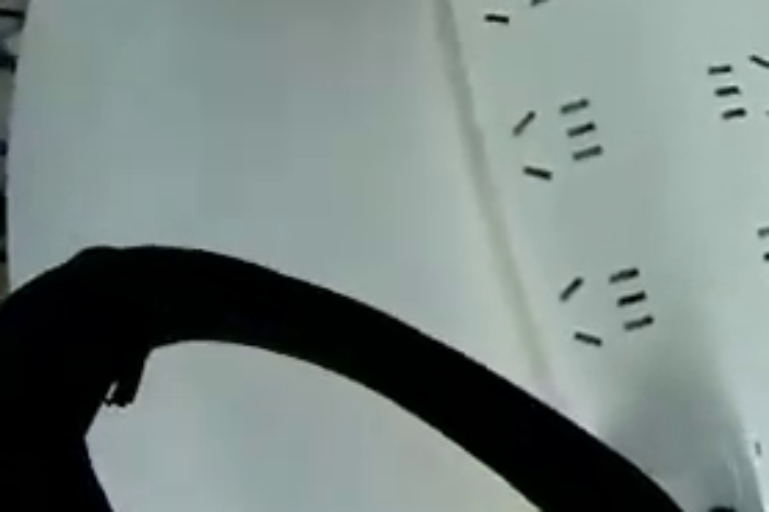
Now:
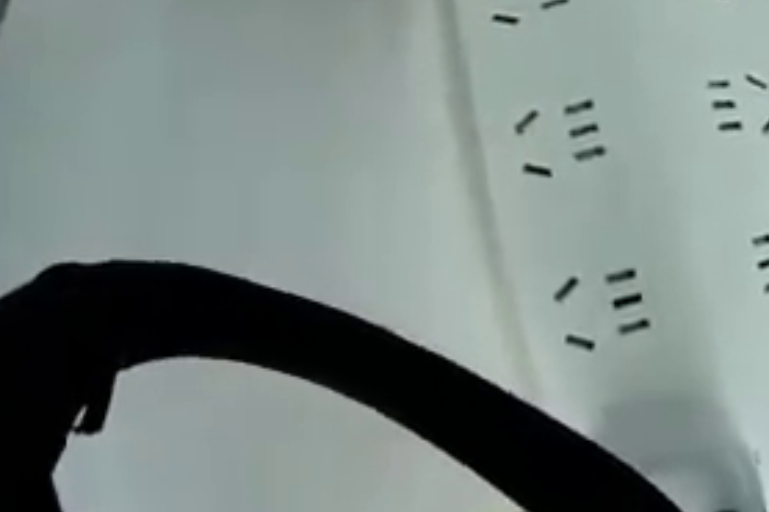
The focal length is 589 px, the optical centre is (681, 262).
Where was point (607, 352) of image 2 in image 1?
[613, 350]
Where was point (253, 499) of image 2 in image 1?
[299, 487]
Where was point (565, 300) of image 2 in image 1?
[571, 299]
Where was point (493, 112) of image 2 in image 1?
[492, 114]
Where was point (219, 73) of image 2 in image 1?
[230, 91]
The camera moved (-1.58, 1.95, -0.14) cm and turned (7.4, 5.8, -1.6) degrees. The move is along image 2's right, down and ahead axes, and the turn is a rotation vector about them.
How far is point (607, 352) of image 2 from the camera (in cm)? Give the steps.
In image 1: (613, 350)
Lens distortion: small
With the camera's turn undone = (613, 350) rotated by (-7.4, -5.8, 1.6) degrees = (545, 429)
Parallax in y = 429 - 352 = 77 px
Pixels from centre = 429 - 262 = 167 px
Depth = (focal length * move down - pixels from centre * move ahead) / parallax = (589 * 1.95 - 167 * (-0.14)) / 77 = (1148.55 - (-23.38)) / 77 = 1171.93 / 77 = 15.2 cm
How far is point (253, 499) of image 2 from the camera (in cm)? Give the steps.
In image 1: (299, 487)
Lens distortion: too large to triangulate
Estimated depth ~ 14.4 cm
